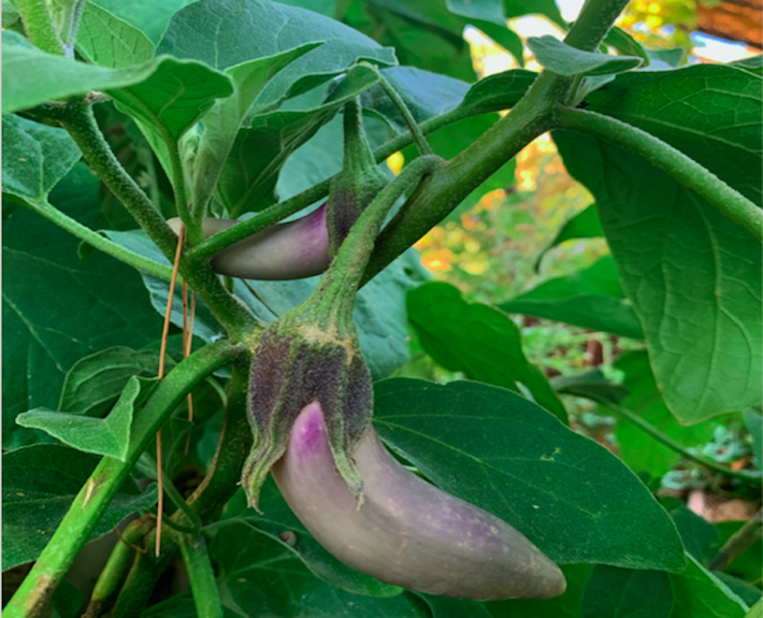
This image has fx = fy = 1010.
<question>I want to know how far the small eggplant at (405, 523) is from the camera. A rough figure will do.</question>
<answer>29 cm.</answer>
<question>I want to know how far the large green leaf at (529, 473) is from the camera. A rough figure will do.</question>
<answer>36 cm.</answer>
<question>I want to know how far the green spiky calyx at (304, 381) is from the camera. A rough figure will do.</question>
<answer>29 cm.</answer>
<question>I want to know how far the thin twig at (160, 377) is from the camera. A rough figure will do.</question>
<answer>33 cm.</answer>
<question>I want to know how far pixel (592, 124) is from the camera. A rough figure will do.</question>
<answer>36 cm.</answer>
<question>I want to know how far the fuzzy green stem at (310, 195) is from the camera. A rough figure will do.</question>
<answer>35 cm.</answer>
